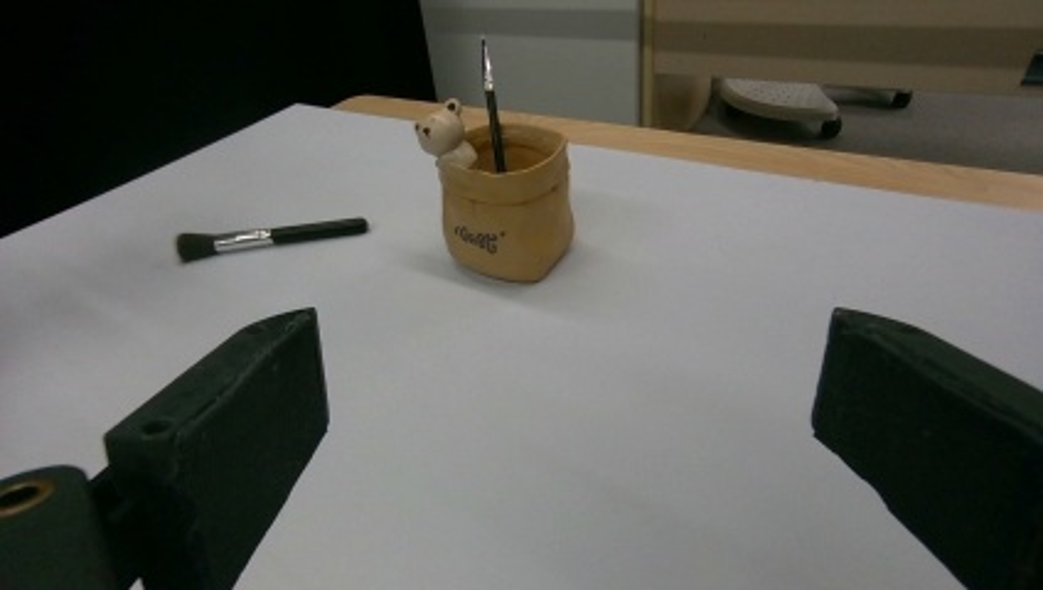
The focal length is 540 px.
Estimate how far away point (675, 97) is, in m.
1.67
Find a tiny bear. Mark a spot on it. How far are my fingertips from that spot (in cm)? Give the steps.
Where the fingertips would meet: pixel (562, 325), depth ~ 11.2 cm
Tiny bear: pixel (439, 129), depth ~ 29.5 cm
Ahead = object depth - fingertip depth = 29.5 - 11.2 = 18.3 cm
Right of the fingertips ~ -5.4 cm
Down from the fingertips ~ -9.8 cm
Total distance = sqrt(ahead**2 + right**2 + down**2) = sqrt(18.3**2 + (-5.4)**2 + (-9.8)**2) = 21.4 cm
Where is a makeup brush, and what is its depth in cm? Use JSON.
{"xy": [198, 244], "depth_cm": 40.4}
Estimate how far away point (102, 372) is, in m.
0.32
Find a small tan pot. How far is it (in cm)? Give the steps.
Location: (507, 227)
Edges: (444, 209), (567, 199)
Apparent size = sqrt((567 - 444)**2 + (209 - 199)**2) = 123 px
Real size ~ 7.4 cm
Depth = focal length * real size / apparent size = 540 * 7.4 / 123 = 32.5 cm
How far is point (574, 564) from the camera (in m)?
0.20
